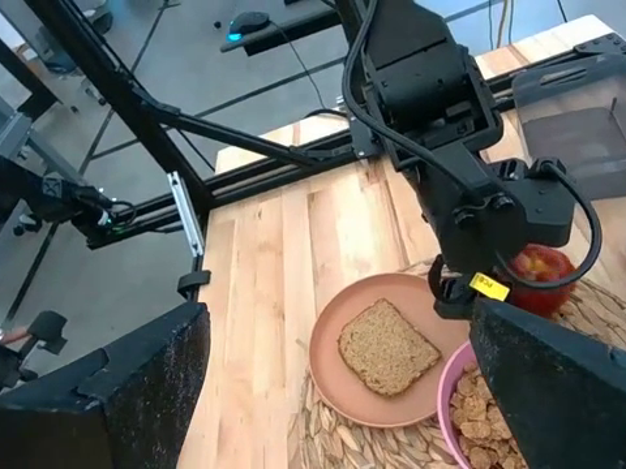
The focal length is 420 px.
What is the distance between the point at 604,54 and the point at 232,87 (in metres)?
2.64

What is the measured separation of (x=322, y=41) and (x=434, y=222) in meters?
3.02

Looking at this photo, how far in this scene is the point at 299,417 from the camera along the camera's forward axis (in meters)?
0.49

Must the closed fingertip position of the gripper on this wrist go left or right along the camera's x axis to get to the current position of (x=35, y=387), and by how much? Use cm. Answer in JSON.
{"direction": "left", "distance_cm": 4.9}

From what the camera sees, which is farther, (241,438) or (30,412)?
(241,438)

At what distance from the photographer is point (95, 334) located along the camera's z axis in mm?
1996

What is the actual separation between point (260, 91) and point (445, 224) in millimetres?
2708

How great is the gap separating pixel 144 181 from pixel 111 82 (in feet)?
7.43

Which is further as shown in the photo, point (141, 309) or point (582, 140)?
point (141, 309)

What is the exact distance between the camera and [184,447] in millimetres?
516

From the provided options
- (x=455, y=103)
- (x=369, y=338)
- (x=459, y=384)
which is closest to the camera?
(x=455, y=103)

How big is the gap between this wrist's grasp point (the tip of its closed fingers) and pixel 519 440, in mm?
47

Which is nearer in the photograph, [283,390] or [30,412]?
[30,412]

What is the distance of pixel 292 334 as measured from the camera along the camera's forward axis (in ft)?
1.86

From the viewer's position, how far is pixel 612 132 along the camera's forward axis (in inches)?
22.59

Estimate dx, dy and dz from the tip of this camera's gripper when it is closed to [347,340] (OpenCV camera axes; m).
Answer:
(0.033, 0.108, 0.397)

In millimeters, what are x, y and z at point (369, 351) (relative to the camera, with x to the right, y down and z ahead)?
(65, 134, 487)

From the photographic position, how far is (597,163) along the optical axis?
0.50 meters

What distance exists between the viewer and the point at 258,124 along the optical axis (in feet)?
8.43

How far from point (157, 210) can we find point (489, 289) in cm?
70.0

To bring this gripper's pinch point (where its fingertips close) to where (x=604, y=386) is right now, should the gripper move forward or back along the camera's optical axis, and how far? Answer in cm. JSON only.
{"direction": "back", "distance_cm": 4.2}

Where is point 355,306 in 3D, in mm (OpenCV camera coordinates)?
(53, 92, 539)

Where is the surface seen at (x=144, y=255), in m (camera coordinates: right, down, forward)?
(-0.908, 0.116, 2.251)

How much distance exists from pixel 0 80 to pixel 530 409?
470.5cm

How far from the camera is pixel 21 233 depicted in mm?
2889

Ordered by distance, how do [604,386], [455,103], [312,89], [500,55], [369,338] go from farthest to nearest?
1. [312,89]
2. [500,55]
3. [369,338]
4. [455,103]
5. [604,386]

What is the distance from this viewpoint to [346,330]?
0.52 m
